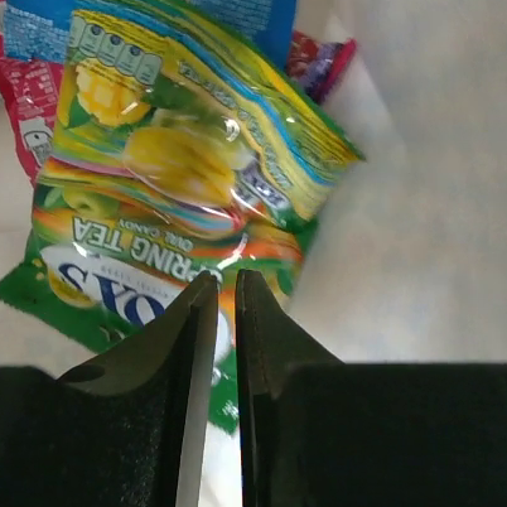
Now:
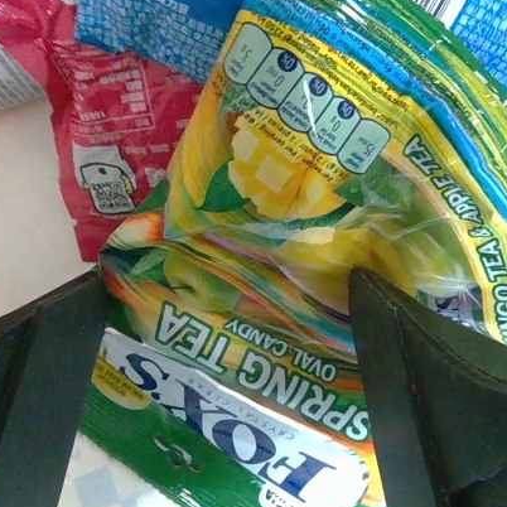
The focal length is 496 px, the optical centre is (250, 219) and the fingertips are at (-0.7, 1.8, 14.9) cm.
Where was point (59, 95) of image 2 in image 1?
[6, 90]
